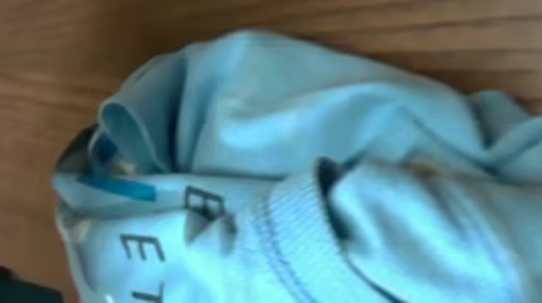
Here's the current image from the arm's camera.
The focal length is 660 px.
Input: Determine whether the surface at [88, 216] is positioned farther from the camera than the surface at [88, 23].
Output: no
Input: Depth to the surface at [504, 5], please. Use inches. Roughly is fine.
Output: Close to 7 inches.
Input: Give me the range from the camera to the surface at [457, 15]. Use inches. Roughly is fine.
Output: 8 inches or so.
